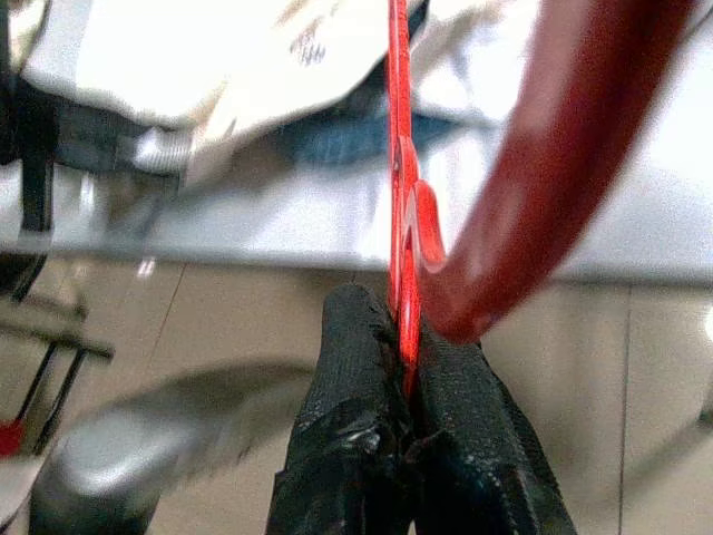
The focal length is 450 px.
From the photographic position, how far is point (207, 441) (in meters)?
0.427

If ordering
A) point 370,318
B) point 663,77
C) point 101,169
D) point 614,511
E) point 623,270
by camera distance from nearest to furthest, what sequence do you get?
point 663,77
point 370,318
point 623,270
point 101,169
point 614,511

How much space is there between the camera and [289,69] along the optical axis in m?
0.227

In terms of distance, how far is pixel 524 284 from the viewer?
6.4cm

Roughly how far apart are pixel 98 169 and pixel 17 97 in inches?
1.82

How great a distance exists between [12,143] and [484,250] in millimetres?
240

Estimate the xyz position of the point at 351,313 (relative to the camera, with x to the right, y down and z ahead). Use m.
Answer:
(-0.001, 0.009, 0.077)

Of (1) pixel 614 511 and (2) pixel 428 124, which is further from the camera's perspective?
(1) pixel 614 511

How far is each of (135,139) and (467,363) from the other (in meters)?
0.206

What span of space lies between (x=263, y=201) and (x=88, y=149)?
86 mm

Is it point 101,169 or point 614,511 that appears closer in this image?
point 101,169

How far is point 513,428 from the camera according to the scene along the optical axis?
0.062 meters

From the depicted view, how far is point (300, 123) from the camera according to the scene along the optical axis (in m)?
0.243

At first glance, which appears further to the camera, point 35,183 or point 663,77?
point 35,183

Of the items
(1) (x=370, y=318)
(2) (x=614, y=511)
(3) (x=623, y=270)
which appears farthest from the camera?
(2) (x=614, y=511)

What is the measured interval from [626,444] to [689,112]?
0.751m

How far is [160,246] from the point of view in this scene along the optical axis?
0.270 m

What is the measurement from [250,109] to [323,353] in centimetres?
18.9

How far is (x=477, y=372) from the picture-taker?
0.068 metres

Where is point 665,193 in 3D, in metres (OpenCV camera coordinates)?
(0.116, -0.026, 0.169)

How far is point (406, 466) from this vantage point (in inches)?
2.36

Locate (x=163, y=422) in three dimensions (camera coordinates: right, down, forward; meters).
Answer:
(-0.179, 0.146, 0.410)

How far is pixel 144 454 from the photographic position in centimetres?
38.6
